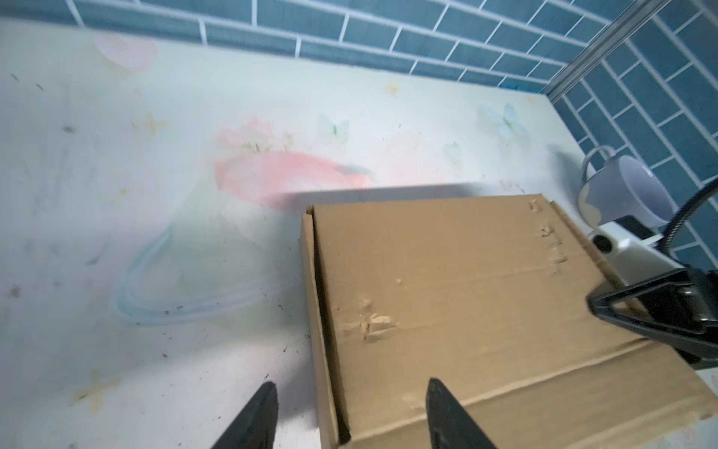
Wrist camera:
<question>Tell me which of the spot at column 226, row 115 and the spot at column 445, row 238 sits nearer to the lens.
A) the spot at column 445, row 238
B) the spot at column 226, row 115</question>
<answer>A)</answer>
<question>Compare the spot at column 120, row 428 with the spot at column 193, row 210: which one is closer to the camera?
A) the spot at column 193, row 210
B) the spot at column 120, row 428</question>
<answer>B)</answer>
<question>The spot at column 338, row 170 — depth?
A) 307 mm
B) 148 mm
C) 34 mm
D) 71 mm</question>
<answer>A)</answer>
